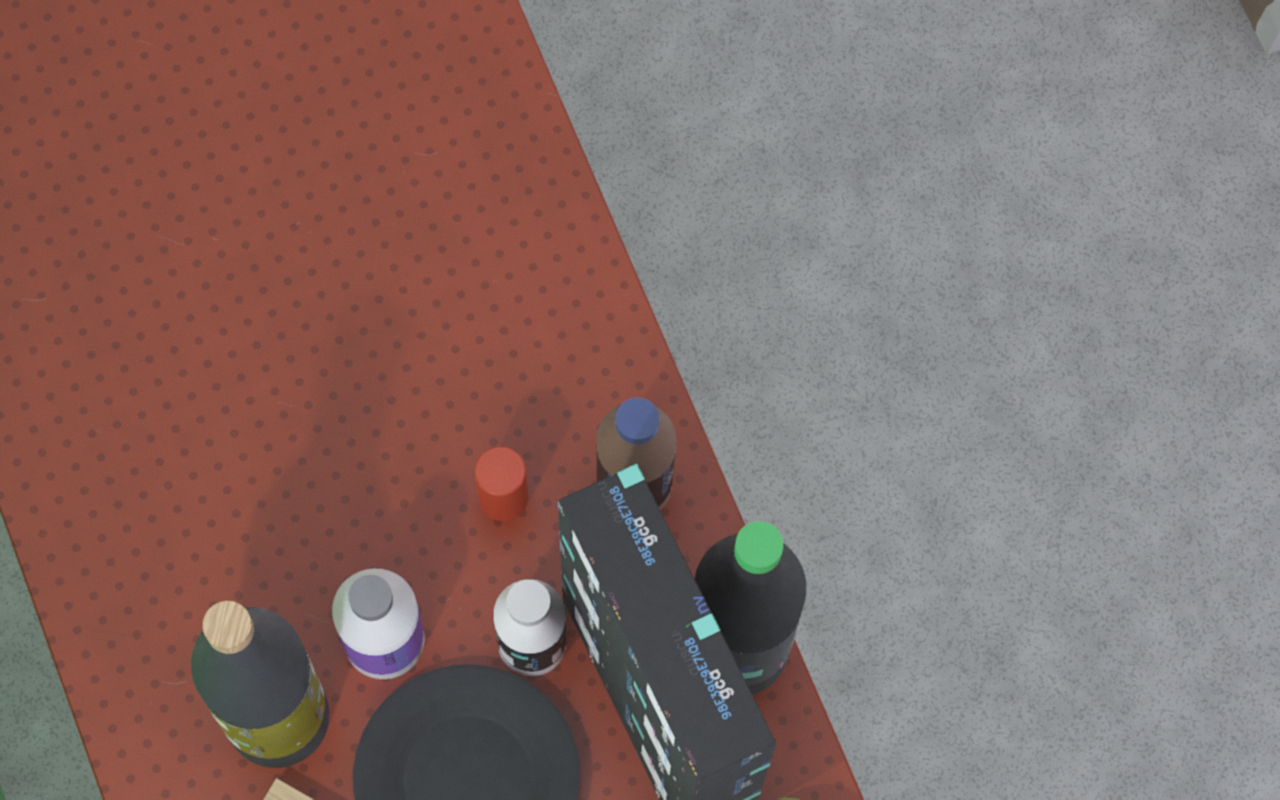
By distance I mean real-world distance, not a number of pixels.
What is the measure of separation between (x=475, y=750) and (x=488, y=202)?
425 mm

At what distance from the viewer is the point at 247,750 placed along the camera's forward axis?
6.679ft

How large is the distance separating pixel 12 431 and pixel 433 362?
318mm

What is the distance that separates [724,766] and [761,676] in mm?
246

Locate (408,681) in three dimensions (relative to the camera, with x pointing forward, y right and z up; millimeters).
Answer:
(2092, -167, -203)

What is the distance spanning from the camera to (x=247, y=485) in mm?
2152

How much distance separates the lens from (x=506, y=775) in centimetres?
208.7

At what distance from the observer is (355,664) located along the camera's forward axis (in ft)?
6.868

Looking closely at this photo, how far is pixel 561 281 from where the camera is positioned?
220.3 centimetres

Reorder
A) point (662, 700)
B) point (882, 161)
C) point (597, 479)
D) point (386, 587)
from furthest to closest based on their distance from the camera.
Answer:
point (882, 161), point (597, 479), point (386, 587), point (662, 700)

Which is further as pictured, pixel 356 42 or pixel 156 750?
pixel 356 42

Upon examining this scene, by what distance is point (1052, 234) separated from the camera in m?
3.234

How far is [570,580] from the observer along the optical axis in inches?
79.13

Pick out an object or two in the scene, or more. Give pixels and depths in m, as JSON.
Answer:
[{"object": "bottle", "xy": [530, 627], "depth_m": 2.007}]

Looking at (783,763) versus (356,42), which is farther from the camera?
(356,42)

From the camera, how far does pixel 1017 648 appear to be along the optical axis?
3.094m

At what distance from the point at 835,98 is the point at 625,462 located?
1.330m

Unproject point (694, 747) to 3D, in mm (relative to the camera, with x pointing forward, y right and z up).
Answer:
(1814, 34, -218)
